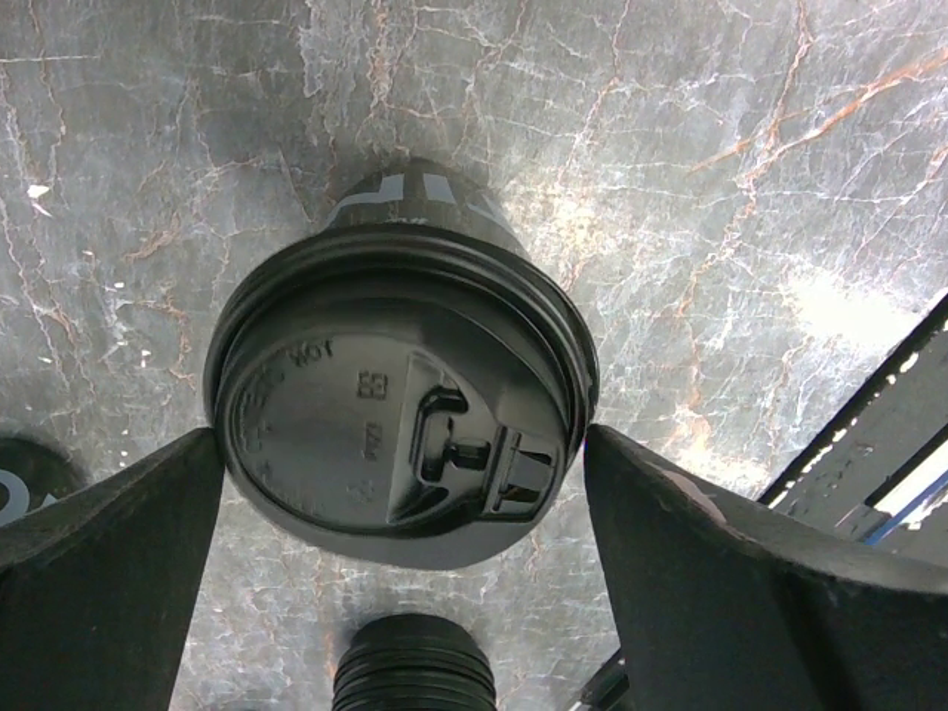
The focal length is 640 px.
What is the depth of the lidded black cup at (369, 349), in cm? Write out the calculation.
Physical size ≈ 8.6 cm
Opposite edges: (284, 247), (524, 535)
Size in pixels = sqrt((524 - 284)^2 + (535 - 247)^2) = 375 px
Depth = focal length * physical size / size in pixels = 640 * 8.6 / 375 = 14.7 cm
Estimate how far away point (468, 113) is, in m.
0.21
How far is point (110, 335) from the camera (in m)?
0.26
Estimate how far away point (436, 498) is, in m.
0.15
